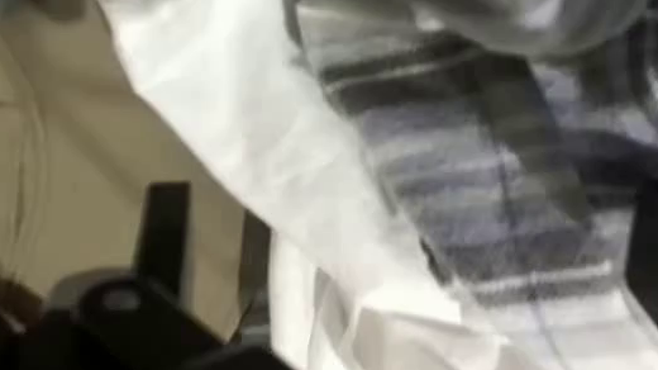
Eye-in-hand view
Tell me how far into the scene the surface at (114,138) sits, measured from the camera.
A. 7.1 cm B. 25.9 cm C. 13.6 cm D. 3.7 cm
B.
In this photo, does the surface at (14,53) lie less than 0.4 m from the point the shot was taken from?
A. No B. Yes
B.
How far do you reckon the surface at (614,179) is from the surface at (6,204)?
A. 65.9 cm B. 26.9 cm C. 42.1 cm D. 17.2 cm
D.
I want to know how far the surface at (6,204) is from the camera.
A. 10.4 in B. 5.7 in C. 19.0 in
A.
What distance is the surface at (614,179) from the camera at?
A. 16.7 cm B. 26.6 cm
A.
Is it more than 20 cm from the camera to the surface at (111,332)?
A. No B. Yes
A.
